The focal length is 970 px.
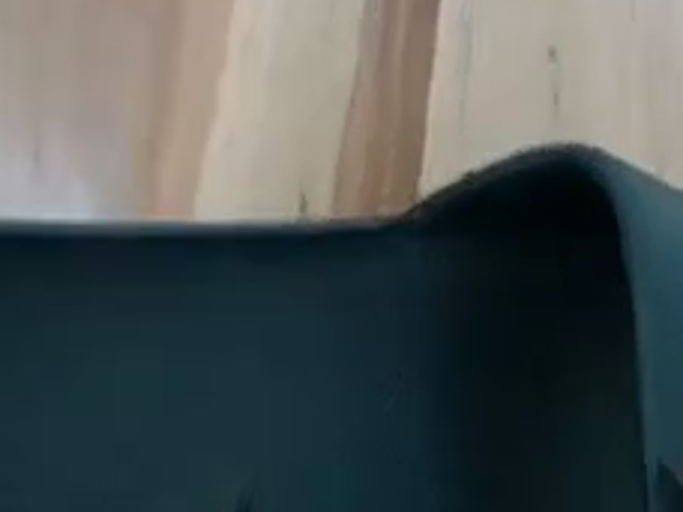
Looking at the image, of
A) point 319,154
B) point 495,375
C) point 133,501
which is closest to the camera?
point 133,501

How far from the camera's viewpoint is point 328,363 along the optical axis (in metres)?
0.173

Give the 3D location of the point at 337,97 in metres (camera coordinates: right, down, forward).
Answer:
(-0.001, -0.032, 0.202)

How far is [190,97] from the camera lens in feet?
0.626

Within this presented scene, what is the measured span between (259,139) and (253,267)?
3.2 cm

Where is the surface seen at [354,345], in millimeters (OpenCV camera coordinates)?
(3, 16, 175)

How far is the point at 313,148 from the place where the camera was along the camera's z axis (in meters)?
0.197

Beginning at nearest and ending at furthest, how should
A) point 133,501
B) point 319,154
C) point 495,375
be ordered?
point 133,501, point 495,375, point 319,154

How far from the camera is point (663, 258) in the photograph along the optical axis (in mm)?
156

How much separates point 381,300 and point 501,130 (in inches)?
2.41

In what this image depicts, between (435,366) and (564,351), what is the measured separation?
0.97 inches

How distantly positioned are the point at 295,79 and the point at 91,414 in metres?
0.081

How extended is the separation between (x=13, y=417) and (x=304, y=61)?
93 mm

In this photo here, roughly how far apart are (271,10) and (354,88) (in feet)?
0.075

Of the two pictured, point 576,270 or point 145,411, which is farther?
point 576,270

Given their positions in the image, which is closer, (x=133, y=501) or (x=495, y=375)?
(x=133, y=501)

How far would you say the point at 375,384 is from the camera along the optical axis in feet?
0.565

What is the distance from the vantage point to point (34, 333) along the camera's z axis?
154mm

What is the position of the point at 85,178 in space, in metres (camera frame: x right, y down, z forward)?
(-0.046, -0.014, 0.178)

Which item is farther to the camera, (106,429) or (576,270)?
(576,270)

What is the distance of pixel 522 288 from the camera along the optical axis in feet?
0.588

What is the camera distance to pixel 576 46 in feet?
0.778

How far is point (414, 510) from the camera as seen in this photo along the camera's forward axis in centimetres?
16.6
